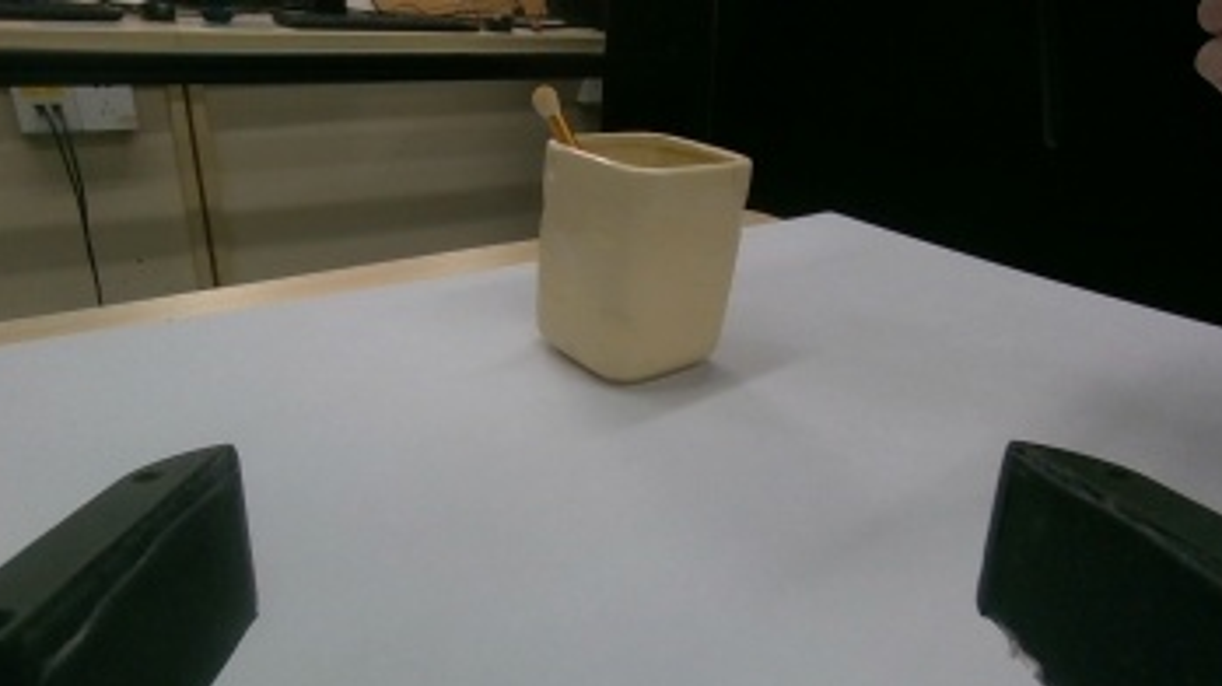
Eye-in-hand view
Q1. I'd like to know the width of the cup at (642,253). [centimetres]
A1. That'd be about 9.9 cm.

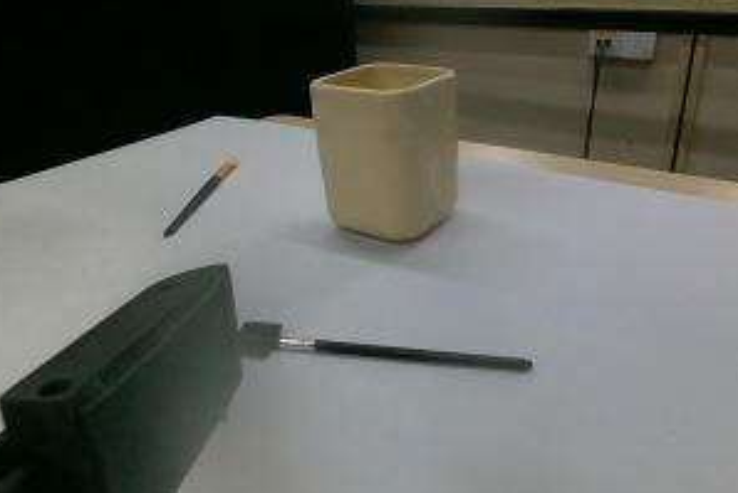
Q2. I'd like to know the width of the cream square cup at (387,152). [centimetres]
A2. That'd be about 9.9 cm.

